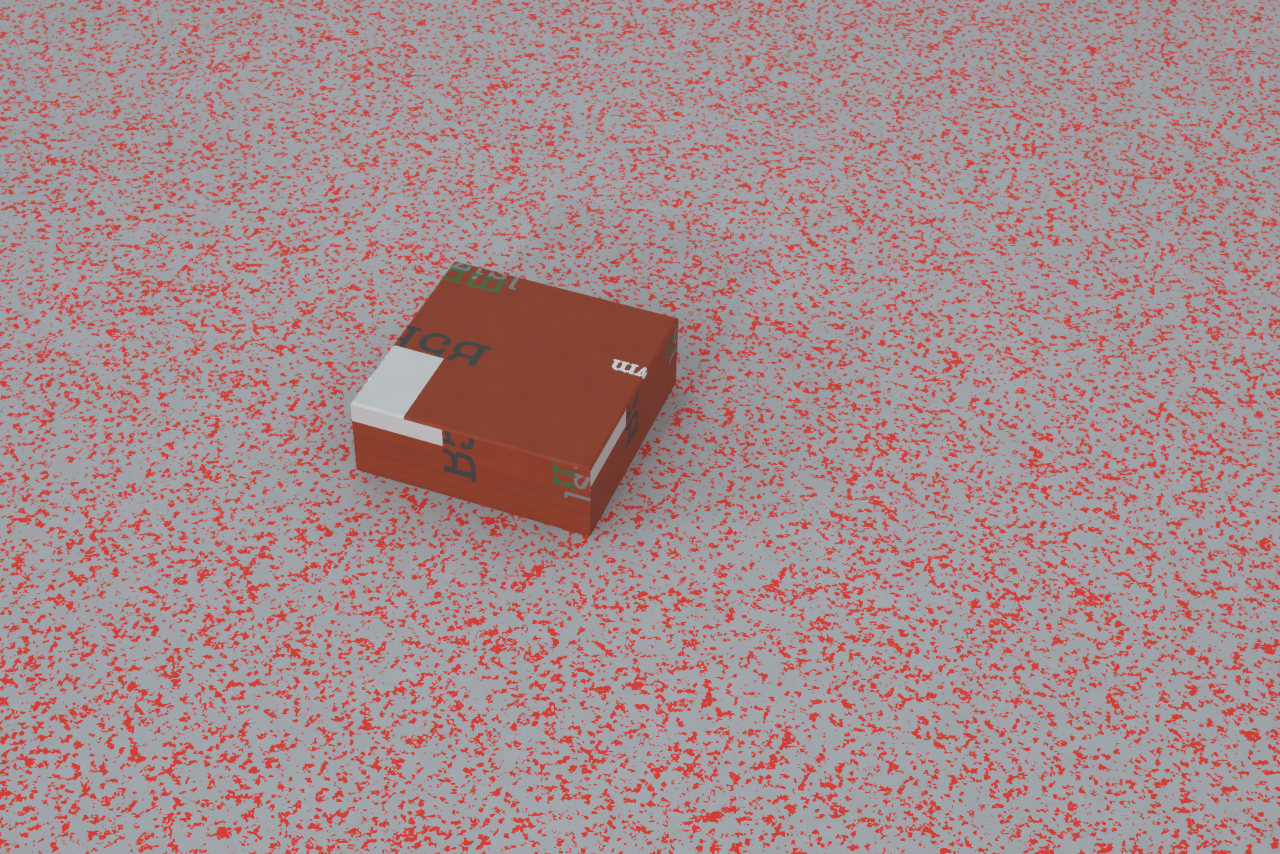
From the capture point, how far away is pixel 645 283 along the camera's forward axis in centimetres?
72.3

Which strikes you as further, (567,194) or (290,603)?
(567,194)

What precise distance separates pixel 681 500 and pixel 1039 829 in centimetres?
15.4

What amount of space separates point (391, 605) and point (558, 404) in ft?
0.26

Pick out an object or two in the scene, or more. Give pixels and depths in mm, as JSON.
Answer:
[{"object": "box", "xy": [517, 397], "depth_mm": 634}]

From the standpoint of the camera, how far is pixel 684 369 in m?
0.69

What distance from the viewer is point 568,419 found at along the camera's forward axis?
0.63 m

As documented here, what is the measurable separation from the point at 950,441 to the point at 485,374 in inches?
5.92

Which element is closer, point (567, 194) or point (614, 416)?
point (614, 416)

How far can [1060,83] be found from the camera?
0.82 meters

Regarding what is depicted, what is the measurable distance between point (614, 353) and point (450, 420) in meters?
0.06

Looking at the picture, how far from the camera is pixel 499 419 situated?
626 millimetres

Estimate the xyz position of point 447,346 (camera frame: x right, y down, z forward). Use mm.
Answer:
(-60, -25, 651)

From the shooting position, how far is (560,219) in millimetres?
749

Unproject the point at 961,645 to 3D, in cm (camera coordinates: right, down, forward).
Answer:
(9.3, 6.3, 60.2)

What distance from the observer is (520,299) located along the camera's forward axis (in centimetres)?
66.9

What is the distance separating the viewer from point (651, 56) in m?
0.83

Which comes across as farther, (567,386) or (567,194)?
(567,194)
